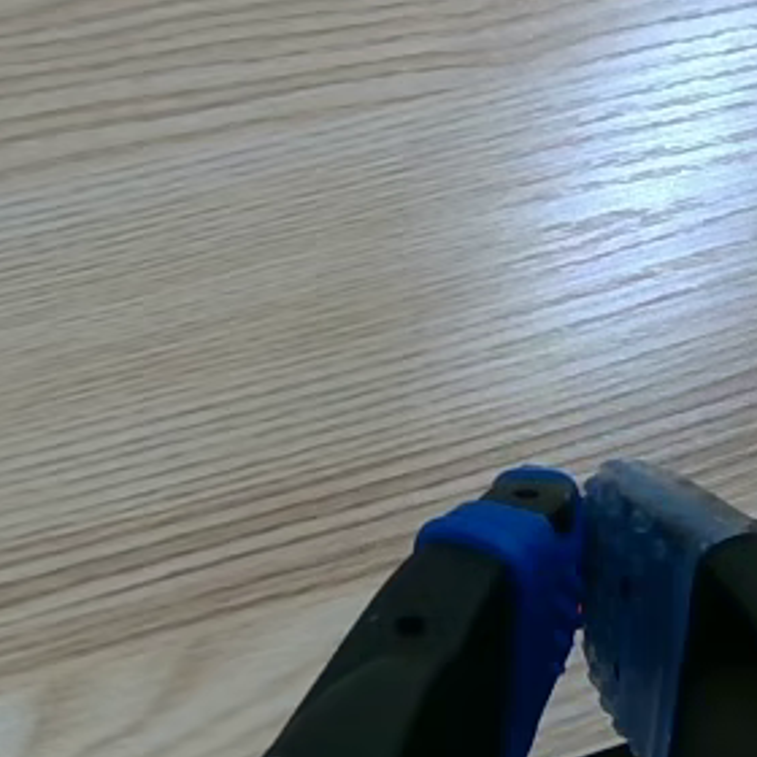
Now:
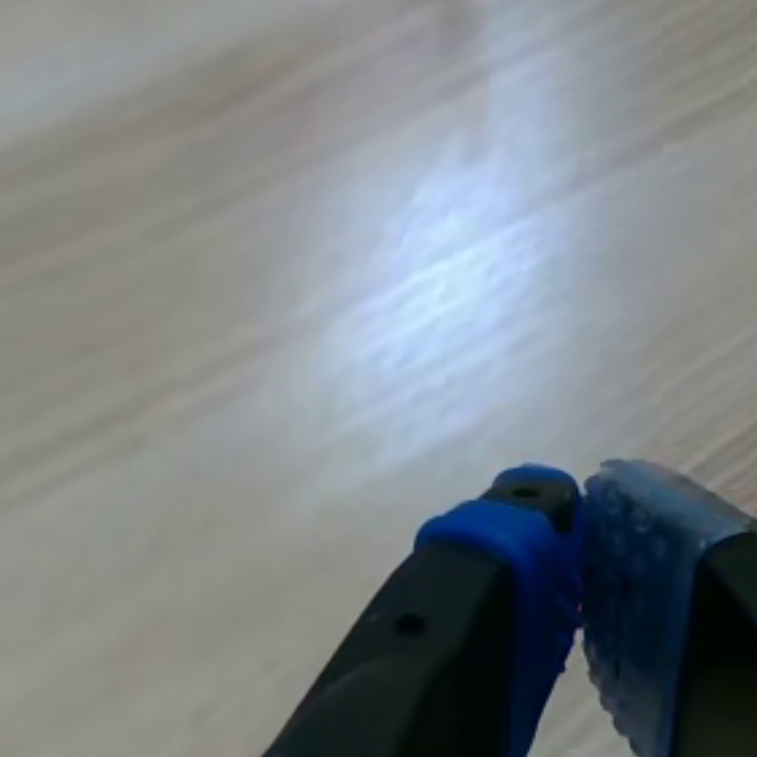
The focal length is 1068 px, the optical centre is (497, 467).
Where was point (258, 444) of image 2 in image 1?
[423, 157]
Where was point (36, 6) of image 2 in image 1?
out of view
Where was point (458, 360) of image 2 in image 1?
[667, 131]
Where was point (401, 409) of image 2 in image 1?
[588, 165]
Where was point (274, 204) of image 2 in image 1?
out of view
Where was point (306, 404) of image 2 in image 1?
[488, 130]
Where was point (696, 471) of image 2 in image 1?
out of view
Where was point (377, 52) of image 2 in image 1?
out of view
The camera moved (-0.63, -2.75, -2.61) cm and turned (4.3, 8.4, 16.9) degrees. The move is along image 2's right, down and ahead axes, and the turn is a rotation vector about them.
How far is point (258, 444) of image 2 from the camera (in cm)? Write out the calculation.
Match in image 1: (423, 157)
Lens distortion: small
Without the rotation = (423, 157) rotated by (-4.3, -8.4, -16.9) degrees = (191, 292)
Parallax in y = 292 - 444 = -152 px
Pixels from centre = 292 - 467 = -175 px
Depth = (focal length * move down - pixels from centre * move ahead) / parallax = (1068 * (-2.75) - (-175) * (-2.61)) / (-152) = (-2937 - 456.75) / (-152) = -3393.75 / (-152) = 22.3 cm
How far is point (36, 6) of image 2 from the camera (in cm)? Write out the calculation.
Match in image 1: out of view, so can't triangulate
Estimated depth ~ 25.9 cm
